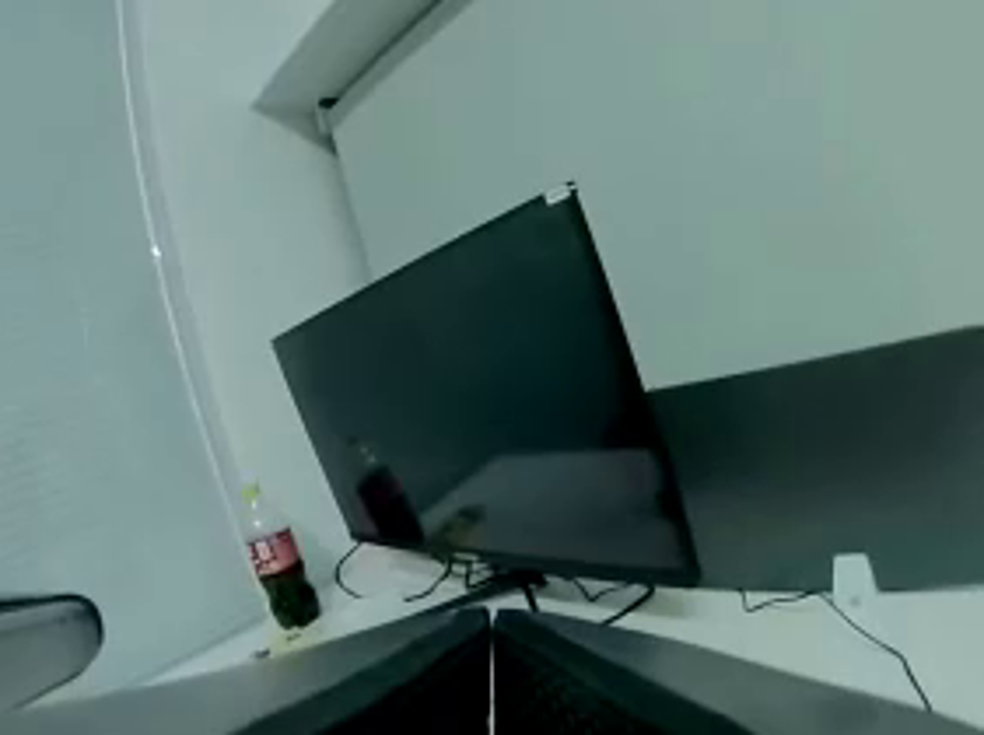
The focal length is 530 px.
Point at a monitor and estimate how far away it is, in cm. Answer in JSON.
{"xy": [474, 411], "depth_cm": 55.7}
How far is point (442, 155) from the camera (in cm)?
95.6
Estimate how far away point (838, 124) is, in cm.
53.1
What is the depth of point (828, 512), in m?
0.449
